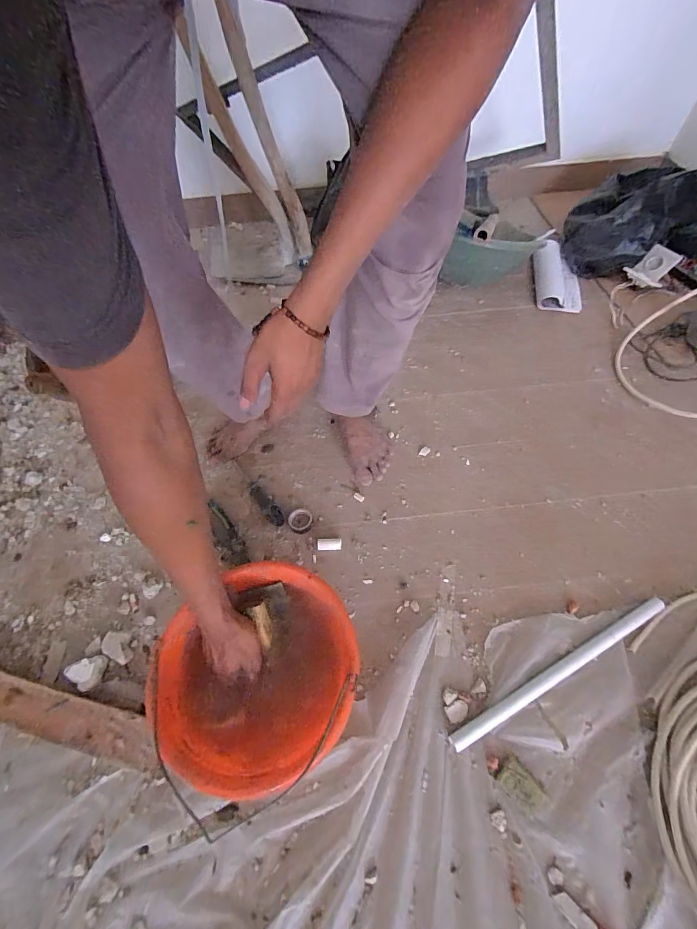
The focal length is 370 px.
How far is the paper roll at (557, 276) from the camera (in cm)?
108.5
